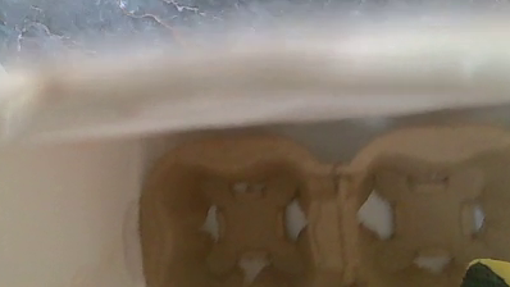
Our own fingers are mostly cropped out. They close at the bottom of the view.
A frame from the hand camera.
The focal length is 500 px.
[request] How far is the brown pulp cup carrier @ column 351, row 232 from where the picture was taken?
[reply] Close to 253 mm.
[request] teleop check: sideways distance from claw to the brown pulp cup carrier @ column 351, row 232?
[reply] For the brown pulp cup carrier @ column 351, row 232: 72 mm to the right.
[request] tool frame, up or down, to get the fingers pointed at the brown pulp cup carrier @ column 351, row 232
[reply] To aim directly at the brown pulp cup carrier @ column 351, row 232, the end effector must shift, in its own frame, down.
